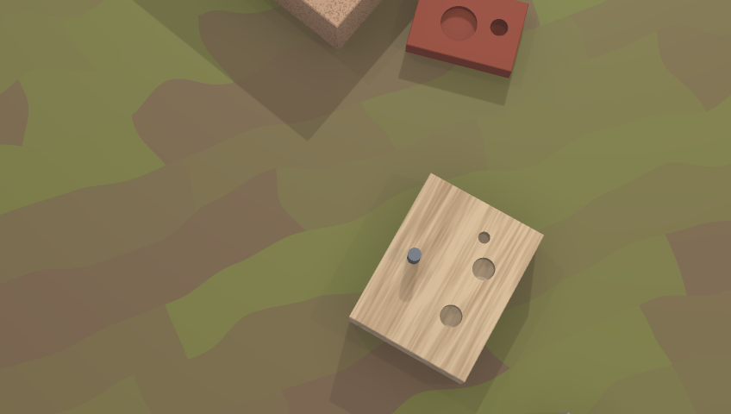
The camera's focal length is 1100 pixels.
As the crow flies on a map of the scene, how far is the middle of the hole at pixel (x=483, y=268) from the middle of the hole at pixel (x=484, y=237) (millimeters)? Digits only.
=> 20
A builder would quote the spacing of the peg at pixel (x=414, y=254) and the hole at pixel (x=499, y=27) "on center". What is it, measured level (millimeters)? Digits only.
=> 168
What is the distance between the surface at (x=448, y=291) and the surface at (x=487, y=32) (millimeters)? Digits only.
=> 178
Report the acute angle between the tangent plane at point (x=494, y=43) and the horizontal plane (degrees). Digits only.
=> 0
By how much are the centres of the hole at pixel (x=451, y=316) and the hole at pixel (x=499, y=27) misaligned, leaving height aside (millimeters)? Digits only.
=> 197
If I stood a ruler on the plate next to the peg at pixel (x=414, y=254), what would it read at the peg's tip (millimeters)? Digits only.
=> 14
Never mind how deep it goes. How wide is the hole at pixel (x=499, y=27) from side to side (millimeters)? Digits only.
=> 12
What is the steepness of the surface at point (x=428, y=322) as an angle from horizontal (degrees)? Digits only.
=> 0
